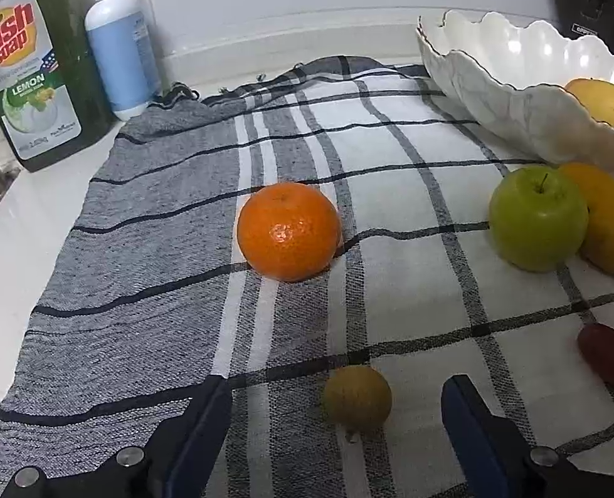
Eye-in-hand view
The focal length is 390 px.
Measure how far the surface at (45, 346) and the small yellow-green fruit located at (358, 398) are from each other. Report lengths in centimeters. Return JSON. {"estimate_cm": 15.3}
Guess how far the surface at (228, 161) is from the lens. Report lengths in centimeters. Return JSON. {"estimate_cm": 26.2}
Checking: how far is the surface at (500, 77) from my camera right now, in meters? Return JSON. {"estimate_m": 0.325}
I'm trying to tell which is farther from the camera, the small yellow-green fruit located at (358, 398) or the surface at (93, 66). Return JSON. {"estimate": "surface at (93, 66)"}
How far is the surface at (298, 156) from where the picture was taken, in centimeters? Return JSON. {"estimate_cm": 25.4}
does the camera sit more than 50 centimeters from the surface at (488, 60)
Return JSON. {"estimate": false}
